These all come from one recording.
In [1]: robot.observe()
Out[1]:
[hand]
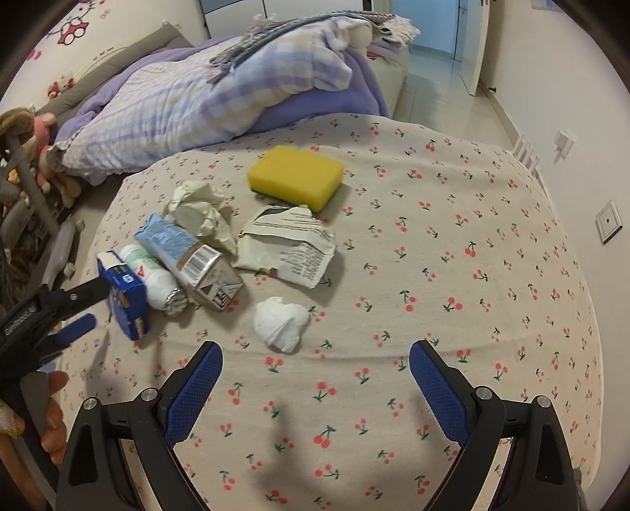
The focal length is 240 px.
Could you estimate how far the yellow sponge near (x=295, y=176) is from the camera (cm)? 22.1
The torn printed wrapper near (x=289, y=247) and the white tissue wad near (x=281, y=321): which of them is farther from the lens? torn printed wrapper
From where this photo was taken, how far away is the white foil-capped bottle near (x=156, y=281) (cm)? 18.3
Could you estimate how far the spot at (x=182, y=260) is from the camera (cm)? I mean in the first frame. 16.6
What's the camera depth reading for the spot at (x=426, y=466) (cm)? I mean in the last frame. 12.8
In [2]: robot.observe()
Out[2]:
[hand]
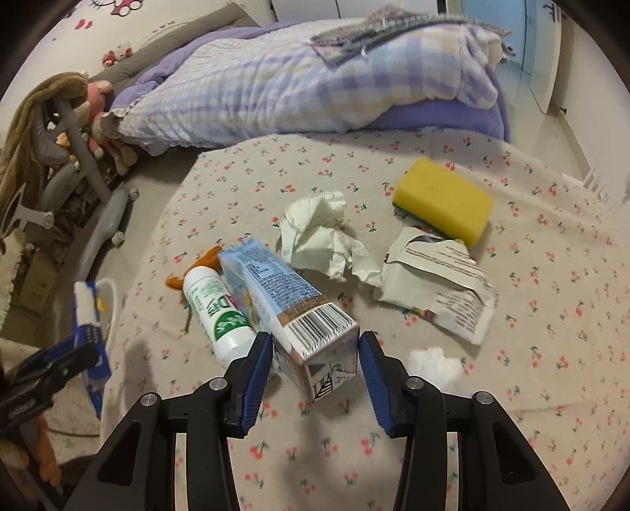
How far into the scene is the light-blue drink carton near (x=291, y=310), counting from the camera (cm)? 11.9
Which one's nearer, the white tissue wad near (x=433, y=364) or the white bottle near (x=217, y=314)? white tissue wad
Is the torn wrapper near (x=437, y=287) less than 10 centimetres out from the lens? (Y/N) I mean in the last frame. N.
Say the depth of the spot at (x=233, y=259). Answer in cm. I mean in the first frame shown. 21.9
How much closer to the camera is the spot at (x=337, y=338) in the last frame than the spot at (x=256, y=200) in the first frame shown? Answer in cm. 14.7
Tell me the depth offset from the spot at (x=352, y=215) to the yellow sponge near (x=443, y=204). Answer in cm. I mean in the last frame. -5.3
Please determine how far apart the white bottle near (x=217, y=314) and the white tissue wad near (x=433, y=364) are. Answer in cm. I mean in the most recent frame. 15.8
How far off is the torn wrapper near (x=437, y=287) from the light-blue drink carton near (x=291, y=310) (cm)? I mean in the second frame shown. 11.6
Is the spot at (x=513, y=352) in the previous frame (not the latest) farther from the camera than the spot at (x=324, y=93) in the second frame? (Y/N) N.
